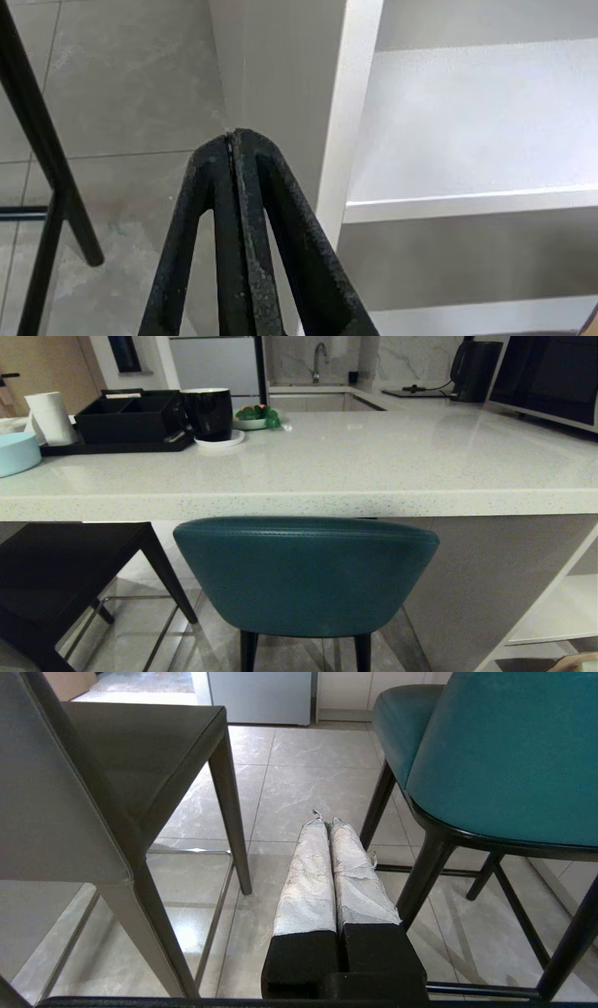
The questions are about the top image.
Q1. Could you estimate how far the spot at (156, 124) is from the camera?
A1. 1.168 m

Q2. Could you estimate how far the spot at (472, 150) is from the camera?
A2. 0.458 m

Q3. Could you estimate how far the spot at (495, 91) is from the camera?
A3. 0.510 m

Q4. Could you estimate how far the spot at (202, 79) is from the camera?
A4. 1.280 m

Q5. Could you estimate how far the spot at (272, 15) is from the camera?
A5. 0.503 m

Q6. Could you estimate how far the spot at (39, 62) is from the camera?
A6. 1.295 m

